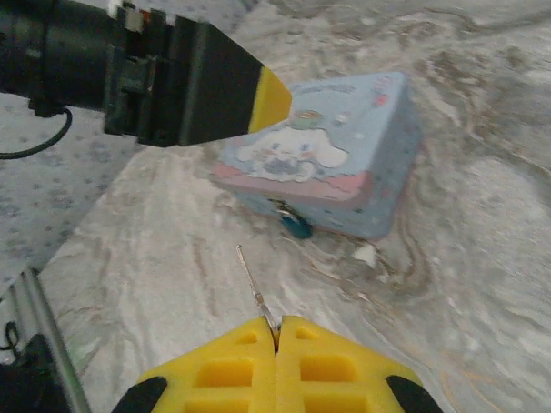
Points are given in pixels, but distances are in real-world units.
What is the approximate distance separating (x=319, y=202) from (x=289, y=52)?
37.4 centimetres

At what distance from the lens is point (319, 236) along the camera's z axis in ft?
1.137

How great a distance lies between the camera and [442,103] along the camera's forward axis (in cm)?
35.2

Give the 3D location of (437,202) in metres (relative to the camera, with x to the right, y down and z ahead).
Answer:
(0.137, -0.004, 0.300)

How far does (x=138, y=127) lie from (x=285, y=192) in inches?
5.74

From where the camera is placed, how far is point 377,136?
27.0 cm

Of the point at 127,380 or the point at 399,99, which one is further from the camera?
the point at 127,380

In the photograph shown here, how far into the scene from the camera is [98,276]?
1.701 ft

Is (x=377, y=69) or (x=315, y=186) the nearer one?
(x=315, y=186)

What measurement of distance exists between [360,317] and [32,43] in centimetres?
27.5

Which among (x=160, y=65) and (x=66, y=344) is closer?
(x=160, y=65)

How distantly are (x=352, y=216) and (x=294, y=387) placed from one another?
229mm

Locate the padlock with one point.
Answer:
(297, 225)

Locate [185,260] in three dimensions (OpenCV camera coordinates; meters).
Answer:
(-0.111, 0.066, 0.434)

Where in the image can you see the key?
(254, 283)

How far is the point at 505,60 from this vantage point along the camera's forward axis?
339mm

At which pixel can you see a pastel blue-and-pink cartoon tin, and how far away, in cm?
[344,166], 27.3 cm

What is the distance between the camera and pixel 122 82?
165 mm

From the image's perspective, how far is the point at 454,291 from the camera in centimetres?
25.7

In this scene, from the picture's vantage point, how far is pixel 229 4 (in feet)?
2.558
